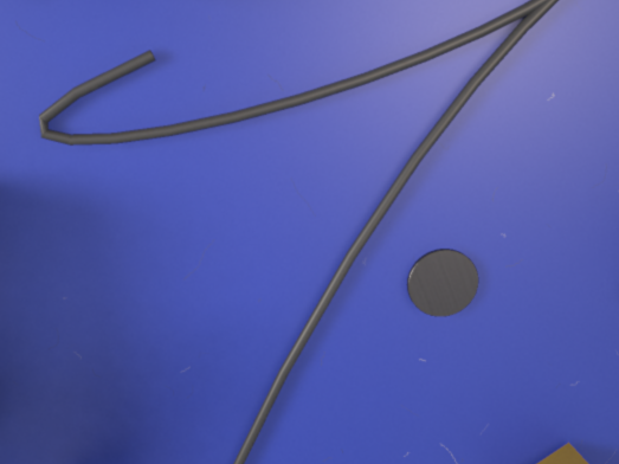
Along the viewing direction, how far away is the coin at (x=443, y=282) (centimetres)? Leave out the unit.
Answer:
20.8
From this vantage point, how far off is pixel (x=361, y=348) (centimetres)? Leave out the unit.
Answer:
21.3
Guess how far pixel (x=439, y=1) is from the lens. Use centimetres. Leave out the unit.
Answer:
18.9
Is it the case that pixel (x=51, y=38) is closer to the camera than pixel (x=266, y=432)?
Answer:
Yes
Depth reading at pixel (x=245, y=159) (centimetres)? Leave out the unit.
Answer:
19.3
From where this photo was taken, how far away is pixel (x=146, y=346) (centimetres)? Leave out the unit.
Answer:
20.5
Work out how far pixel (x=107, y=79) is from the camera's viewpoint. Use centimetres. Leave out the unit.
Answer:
18.0
